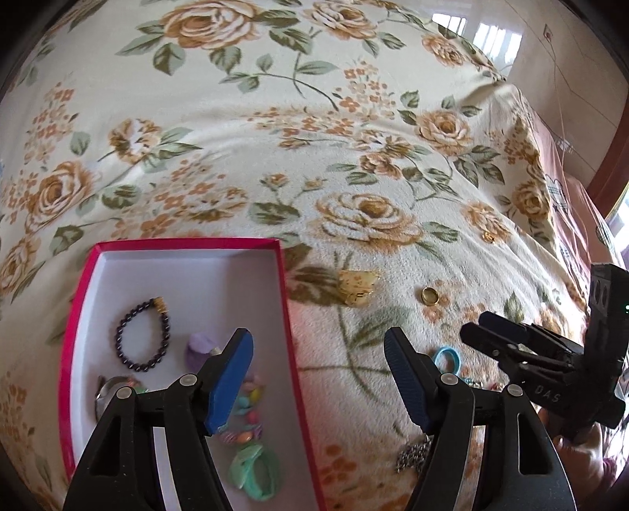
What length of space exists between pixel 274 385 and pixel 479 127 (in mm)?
742

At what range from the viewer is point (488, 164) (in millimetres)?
492

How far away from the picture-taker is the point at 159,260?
0.215 meters

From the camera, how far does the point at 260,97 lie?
339 mm

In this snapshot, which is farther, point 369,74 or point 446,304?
point 369,74

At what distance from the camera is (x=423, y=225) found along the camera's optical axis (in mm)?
329

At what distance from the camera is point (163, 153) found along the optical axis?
312 millimetres

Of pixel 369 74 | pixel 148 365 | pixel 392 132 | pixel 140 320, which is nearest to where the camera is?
pixel 148 365

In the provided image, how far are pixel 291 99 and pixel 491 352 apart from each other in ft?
1.538

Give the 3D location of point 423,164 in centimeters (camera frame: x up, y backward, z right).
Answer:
(22.3, -44.9, 22.5)

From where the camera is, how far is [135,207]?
0.865 feet

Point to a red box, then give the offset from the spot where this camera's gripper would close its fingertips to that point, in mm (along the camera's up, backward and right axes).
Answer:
(278, 276), offset (28, -101, -38)

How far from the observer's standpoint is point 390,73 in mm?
384

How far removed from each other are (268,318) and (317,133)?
1.184ft

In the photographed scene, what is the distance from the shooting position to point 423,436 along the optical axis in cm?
16.2

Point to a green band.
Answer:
(256, 472)

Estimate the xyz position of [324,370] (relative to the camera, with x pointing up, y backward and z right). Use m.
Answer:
(-0.088, -0.196, 0.005)

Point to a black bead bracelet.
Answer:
(141, 338)

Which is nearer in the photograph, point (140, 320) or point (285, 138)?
point (140, 320)

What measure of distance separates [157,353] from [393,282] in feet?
0.816
